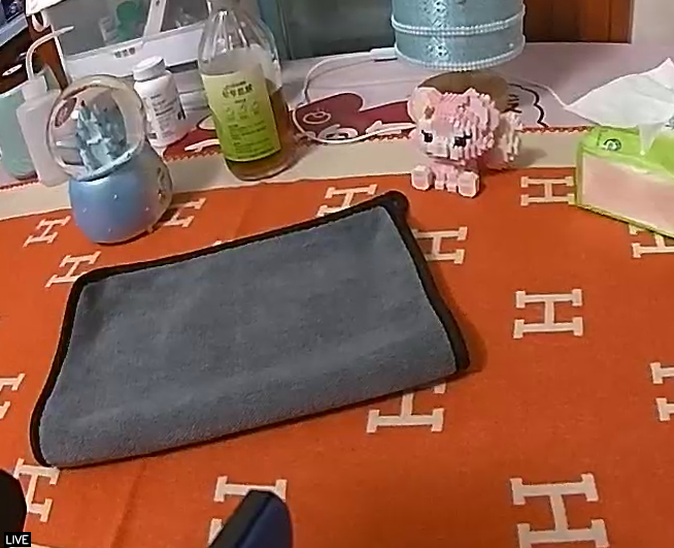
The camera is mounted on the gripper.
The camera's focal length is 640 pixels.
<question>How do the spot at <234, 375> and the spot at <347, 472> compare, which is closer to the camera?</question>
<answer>The spot at <347, 472></answer>
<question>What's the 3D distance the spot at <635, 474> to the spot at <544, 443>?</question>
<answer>55 mm</answer>
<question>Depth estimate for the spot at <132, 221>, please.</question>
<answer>571 mm</answer>
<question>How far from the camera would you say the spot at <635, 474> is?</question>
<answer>302 mm</answer>
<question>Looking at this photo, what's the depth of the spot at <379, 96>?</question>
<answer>720 mm</answer>
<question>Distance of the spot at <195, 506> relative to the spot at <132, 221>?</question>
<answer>302 mm</answer>
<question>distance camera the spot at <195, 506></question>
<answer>355 mm</answer>
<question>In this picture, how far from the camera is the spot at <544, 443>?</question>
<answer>333 mm</answer>
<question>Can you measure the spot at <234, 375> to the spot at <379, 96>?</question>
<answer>430 mm</answer>
